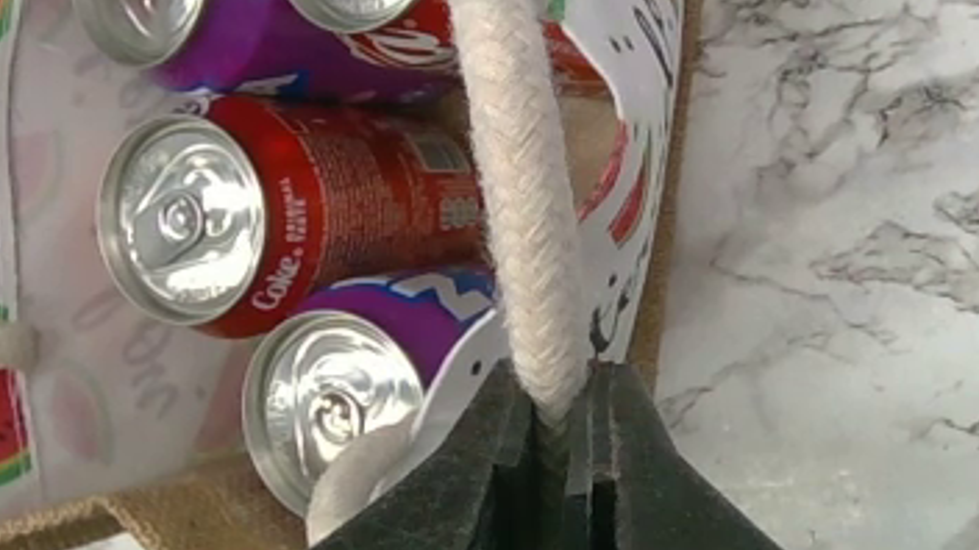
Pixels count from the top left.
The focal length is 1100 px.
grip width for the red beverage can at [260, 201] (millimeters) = 51
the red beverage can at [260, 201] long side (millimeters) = 112
